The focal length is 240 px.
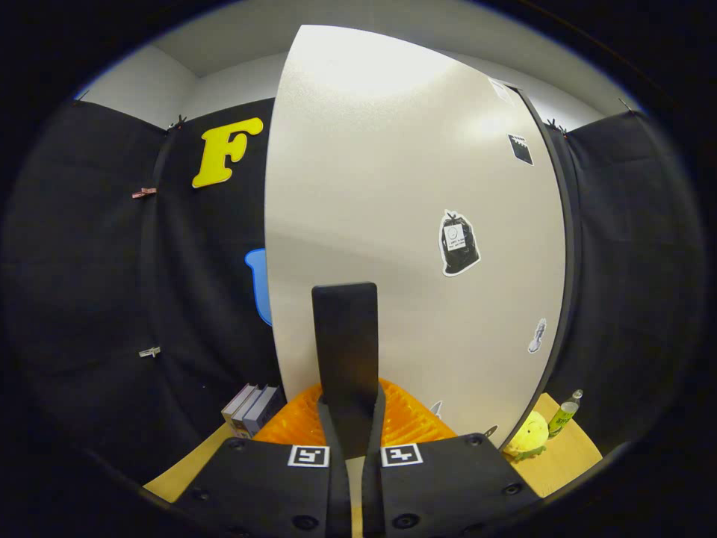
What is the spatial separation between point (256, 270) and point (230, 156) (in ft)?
1.690

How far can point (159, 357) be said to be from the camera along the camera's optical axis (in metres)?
0.665

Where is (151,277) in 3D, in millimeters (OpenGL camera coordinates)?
(-795, -26, -691)

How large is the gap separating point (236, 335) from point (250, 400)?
35.3 centimetres

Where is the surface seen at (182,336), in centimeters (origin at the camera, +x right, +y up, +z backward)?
(-64.7, -27.7, -69.8)

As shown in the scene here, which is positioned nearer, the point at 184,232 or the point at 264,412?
the point at 264,412

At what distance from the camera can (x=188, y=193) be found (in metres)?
0.728

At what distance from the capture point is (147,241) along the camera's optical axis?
69.7 cm

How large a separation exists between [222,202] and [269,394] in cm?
71.5

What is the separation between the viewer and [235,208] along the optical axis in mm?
747

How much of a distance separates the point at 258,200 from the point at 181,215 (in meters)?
0.327

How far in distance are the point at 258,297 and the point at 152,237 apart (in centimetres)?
54.7

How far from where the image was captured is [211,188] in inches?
29.05

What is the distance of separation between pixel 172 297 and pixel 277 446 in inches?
36.00

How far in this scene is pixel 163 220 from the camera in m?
0.712

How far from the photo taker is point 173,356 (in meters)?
0.684

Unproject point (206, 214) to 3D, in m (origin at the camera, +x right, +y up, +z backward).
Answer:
(-0.540, 0.228, -0.735)

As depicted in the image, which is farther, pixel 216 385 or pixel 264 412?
pixel 216 385

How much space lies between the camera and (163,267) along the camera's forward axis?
2.306ft

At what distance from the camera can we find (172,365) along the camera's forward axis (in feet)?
2.226
